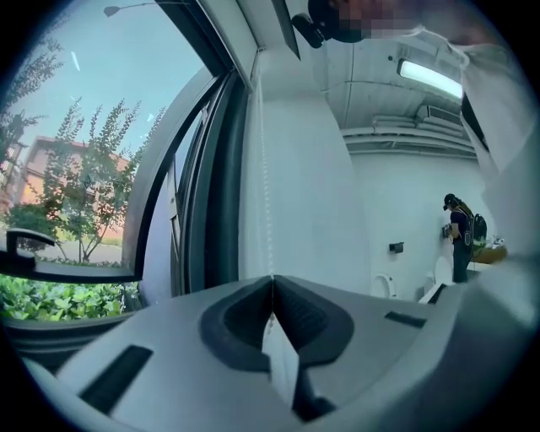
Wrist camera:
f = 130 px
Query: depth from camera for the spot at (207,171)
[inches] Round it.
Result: Around 9in.
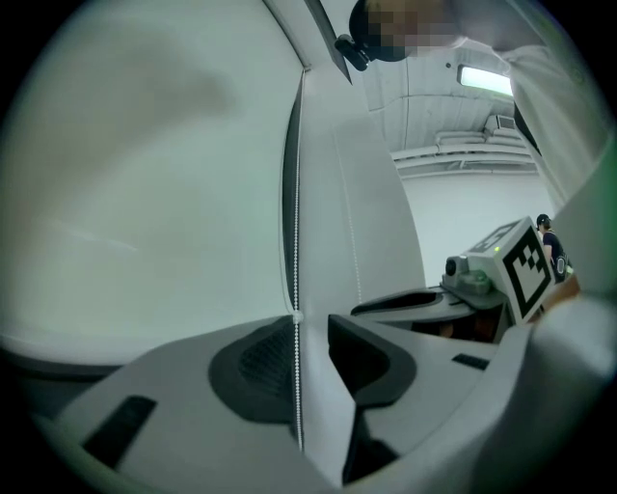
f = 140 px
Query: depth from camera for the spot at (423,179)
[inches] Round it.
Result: Around 63in.
